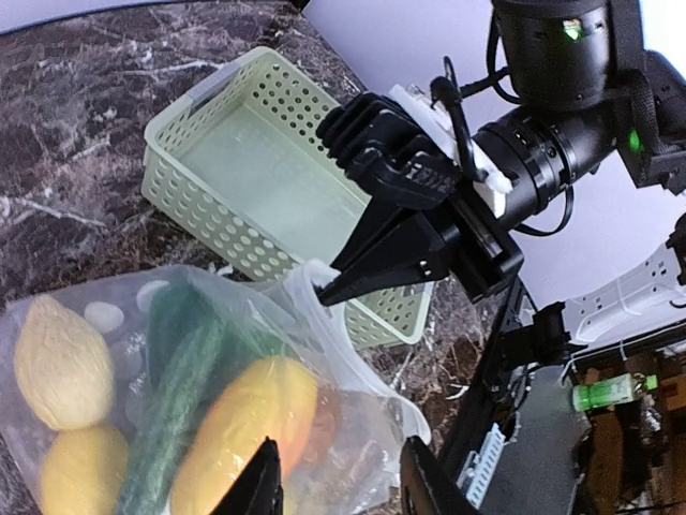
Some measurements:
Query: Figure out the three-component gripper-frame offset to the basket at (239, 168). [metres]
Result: Left: 0.105 m; up: 0.022 m; forward: 0.321 m
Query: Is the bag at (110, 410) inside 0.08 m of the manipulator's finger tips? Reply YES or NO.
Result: NO
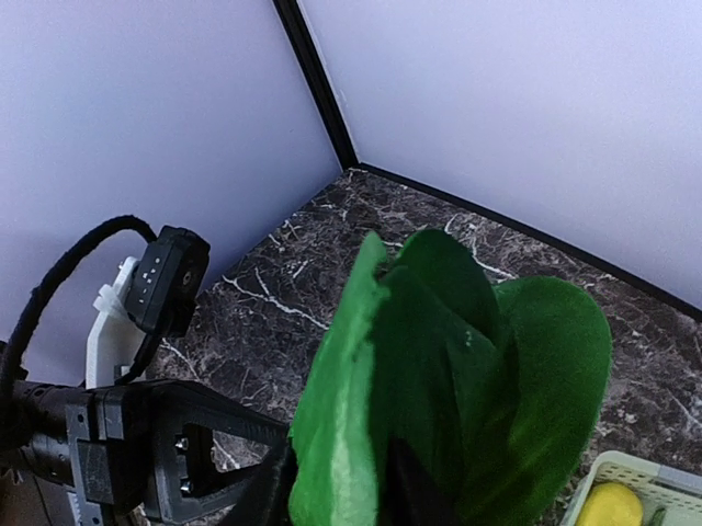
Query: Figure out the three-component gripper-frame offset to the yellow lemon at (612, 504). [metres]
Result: Right: 0.237 m; down: 0.199 m; forward: 0.048 m
